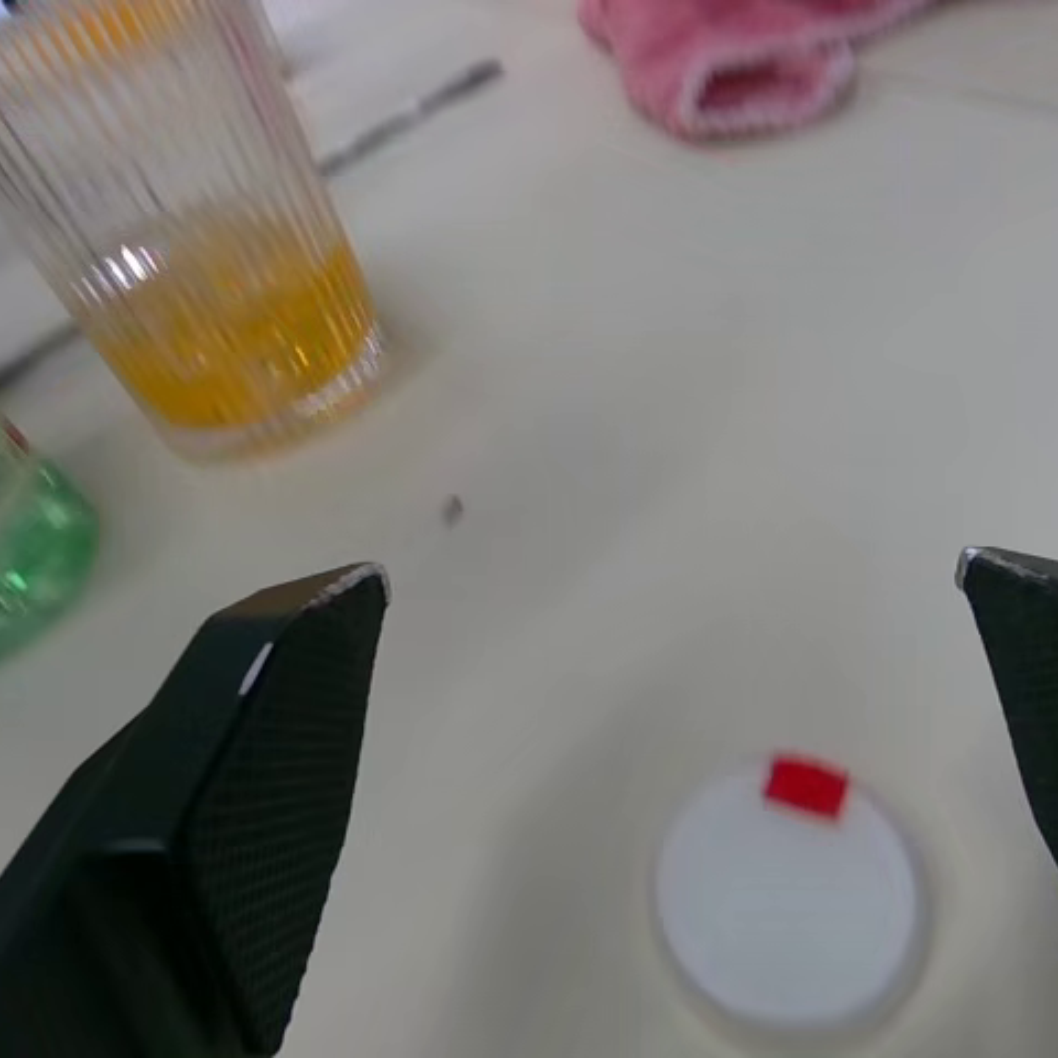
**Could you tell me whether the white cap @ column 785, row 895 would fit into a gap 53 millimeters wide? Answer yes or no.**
yes

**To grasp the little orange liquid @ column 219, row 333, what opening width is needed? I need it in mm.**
about 64 millimeters

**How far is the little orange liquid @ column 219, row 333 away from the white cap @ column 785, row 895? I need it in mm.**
about 168 millimeters

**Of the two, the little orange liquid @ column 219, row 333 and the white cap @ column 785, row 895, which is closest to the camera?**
the white cap

